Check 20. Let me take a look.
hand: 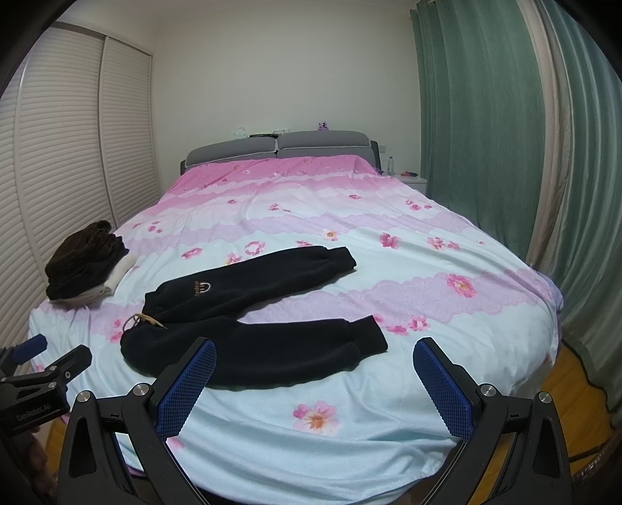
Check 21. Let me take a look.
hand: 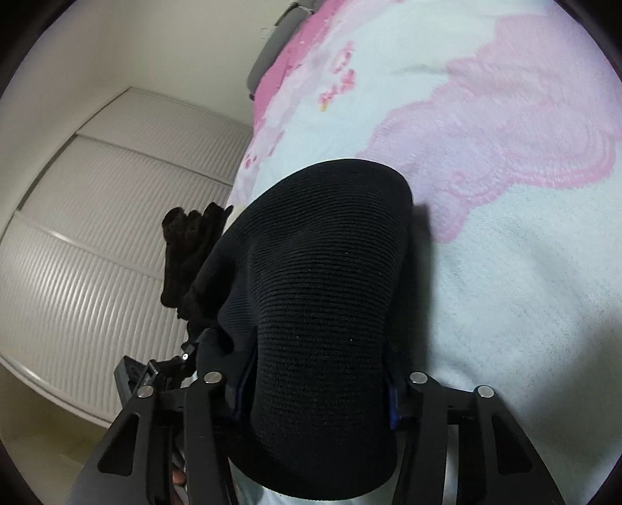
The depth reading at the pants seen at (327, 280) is 0.09 metres.
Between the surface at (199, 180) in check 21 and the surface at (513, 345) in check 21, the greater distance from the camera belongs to the surface at (199, 180) in check 21.
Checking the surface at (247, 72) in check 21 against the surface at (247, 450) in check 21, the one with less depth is the surface at (247, 450) in check 21.
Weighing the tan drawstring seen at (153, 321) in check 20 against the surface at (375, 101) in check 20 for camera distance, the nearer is the tan drawstring seen at (153, 321) in check 20.
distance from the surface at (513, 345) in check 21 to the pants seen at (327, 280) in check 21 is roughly 0.08 metres
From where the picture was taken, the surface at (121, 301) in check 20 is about 0.51 metres away.
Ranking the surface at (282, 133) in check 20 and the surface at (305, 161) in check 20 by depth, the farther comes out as the surface at (282, 133) in check 20.
